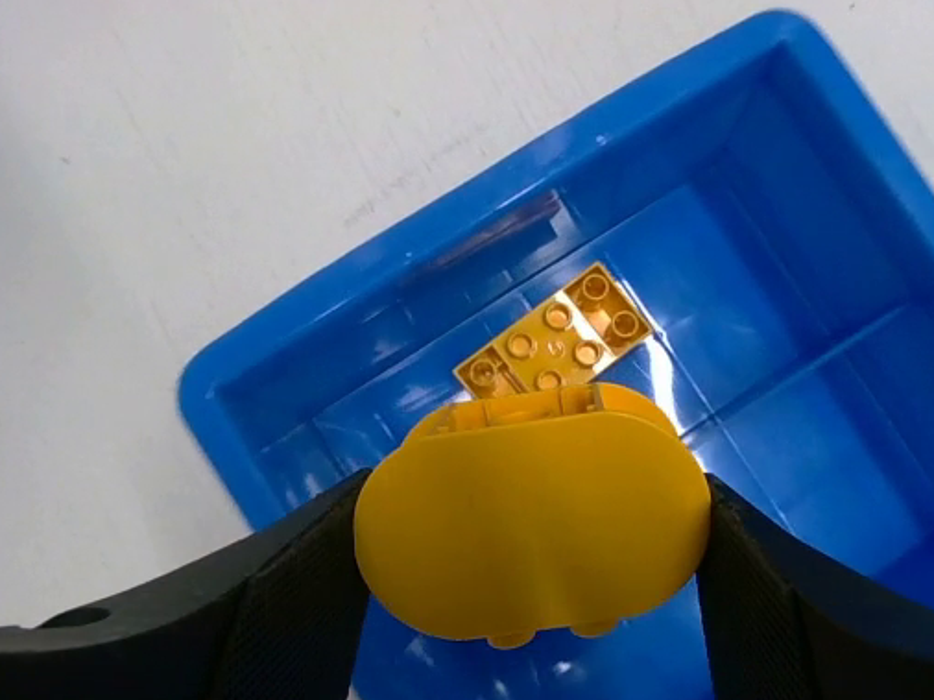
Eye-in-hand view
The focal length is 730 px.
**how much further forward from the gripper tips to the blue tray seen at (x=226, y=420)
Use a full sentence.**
Ignoring sideways offset, the blue tray seen at (x=226, y=420) is ahead of the fingertips along the approach axis by 30 mm.

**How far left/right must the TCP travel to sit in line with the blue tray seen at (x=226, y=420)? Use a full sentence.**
For the fingers to line up with the blue tray seen at (x=226, y=420), the hand should shift 80 mm to the left.

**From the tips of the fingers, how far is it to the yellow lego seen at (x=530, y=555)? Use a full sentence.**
Measured from the fingertips, the yellow lego seen at (x=530, y=555) is 27 mm away.

